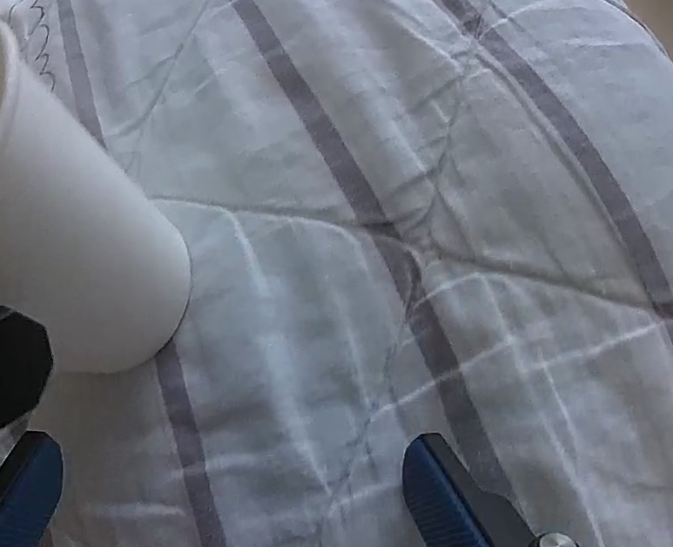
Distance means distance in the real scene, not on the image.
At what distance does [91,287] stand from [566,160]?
4.68 inches

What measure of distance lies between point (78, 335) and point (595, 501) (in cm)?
12.3

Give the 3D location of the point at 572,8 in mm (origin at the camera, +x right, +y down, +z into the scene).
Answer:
(80, -84, 146)

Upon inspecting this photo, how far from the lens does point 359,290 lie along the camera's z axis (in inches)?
5.26

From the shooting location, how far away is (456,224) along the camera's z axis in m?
0.133

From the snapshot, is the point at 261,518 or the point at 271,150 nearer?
the point at 261,518

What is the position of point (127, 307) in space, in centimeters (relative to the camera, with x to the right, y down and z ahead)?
(-4.7, 0.7, 11.5)

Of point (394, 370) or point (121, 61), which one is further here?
point (121, 61)

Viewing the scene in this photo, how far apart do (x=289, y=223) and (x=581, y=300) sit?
78mm

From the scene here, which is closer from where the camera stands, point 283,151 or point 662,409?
point 662,409

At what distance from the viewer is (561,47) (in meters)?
0.141

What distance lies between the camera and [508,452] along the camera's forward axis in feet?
0.374

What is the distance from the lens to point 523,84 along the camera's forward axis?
13.9 centimetres

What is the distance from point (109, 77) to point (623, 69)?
176 millimetres

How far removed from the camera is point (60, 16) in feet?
0.658

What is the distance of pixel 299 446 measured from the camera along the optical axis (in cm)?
12.4

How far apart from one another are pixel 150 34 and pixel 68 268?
128 mm

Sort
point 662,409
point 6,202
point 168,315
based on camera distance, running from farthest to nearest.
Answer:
point 168,315
point 662,409
point 6,202

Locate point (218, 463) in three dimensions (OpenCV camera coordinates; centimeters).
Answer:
(-2.9, 4.8, 12.7)

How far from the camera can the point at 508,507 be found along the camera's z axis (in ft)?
0.290

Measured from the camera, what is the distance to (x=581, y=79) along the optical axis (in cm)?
13.7

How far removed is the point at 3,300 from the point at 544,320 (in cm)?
11.4

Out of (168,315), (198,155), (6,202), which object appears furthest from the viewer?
(198,155)
